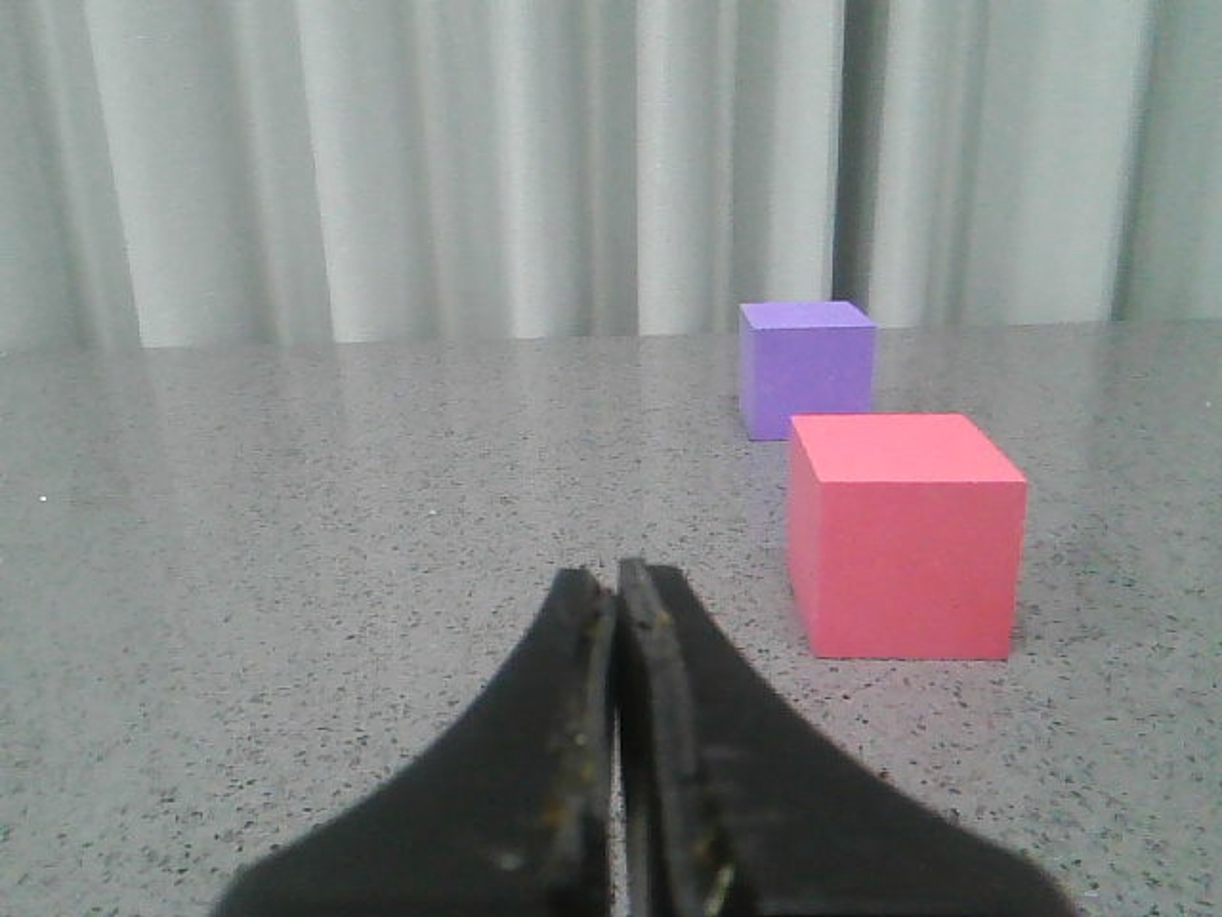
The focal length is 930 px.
**Before the grasp: does the red-pink cube at x=905, y=501 fit within a 4 cm grip aperture? Reply YES or NO.**
NO

**Which has the lower depth value, the red-pink cube at x=905, y=501 or the purple cube at x=804, y=352? Reply in plain English.**
The red-pink cube is closer to the camera.

**Next, the distance between the purple cube at x=804, y=352 and the red-pink cube at x=905, y=501. Measure in centimeters. Reply in plain English.**
Close to 20.0 cm.

